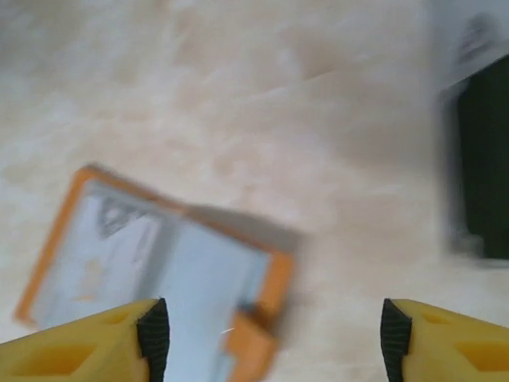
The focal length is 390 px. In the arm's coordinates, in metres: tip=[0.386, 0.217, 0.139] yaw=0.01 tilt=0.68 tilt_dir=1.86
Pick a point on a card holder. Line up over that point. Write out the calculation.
Card holder: pixel (157, 266)
Spot straight below the gripper: (324, 279)
Gap right in the picture: about -0.095 m
Gap up in the picture: about 0.007 m
Picture right, in the arm's axes = (cos(yaw), sin(yaw)) = (cos(0.01), sin(0.01)) = (1.000, 0.010)
Picture up, in the arm's axes = (-sin(yaw), cos(yaw)) = (-0.010, 1.000)
Move = gap right * picture right + gap up * picture up = -0.095 * (1.000, 0.010) + 0.007 * (-0.010, 1.000) = (-0.095, 0.006) m
Goal = tip + move = (0.386, 0.217) + (-0.095, 0.006) = (0.291, 0.223) m
Length of the move = sqrt((-0.095)^2 + 0.006^2) = 0.095 m
Already lined up (within 0.02 m)? 0.095 >= 0.02, so no
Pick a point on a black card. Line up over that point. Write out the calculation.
Black card: pixel (493, 159)
Spot straight below the gripper: (324, 279)
Gap right in the picture: about 0.083 m
Gap up in the picture: about 0.056 m
Picture right, in the arm's axes = (cos(yaw), sin(yaw)) = (cos(0.01), sin(0.01)) = (1.000, 0.010)
Picture up, in the arm's axes = (-sin(yaw), cos(yaw)) = (-0.010, 1.000)
Move = gap right * picture right + gap up * picture up = 0.083 * (1.000, 0.010) + 0.056 * (-0.010, 1.000) = (0.082, 0.057) m
Goal = tip + move = (0.386, 0.217) + (0.082, 0.057) = (0.468, 0.274) m
Length of the move = sqrt(0.082^2 + 0.057^2) = 0.100 m
Already lined up (within 0.02 m)? 0.100 >= 0.02, so no
